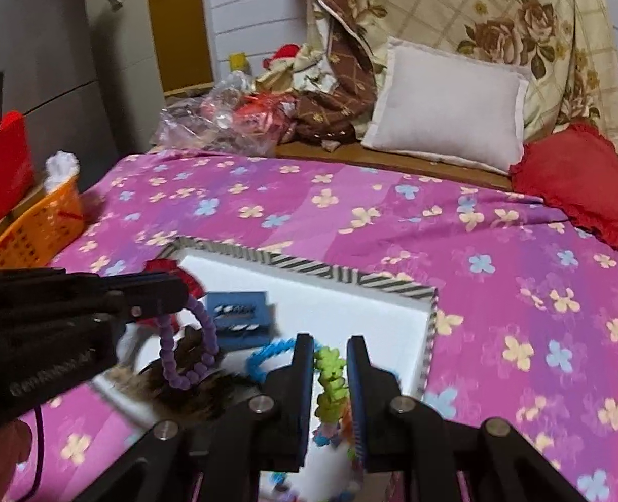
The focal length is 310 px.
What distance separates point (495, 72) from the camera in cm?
62.7

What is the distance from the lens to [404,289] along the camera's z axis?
290mm

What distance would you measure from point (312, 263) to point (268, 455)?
26.0 cm

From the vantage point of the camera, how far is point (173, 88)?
1.181 m

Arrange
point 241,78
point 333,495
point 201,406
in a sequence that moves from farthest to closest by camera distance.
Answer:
point 241,78 > point 201,406 > point 333,495

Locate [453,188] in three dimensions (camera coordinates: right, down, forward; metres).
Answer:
(0.246, -0.109, 0.484)

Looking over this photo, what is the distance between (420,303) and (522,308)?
0.418 feet

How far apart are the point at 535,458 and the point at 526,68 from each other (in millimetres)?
955

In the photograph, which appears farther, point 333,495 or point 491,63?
point 491,63

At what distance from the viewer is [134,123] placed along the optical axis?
144.7 cm

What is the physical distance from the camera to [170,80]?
115.7cm

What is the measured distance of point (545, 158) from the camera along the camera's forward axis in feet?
1.646

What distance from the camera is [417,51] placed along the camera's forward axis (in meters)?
0.706

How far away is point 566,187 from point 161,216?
2.475 ft

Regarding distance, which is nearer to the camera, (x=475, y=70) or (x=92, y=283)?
(x=92, y=283)

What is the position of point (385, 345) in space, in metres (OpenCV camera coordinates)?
(0.070, 0.087, 0.273)

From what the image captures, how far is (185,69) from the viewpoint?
109.3 cm

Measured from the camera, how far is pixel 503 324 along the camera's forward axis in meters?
0.271

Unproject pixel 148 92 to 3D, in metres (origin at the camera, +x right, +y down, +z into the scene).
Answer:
(-0.820, -0.807, 1.270)

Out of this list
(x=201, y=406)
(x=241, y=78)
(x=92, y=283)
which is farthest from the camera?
(x=241, y=78)

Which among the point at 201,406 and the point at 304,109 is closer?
the point at 201,406

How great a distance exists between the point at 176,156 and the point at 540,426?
0.893m

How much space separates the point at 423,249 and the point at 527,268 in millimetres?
145
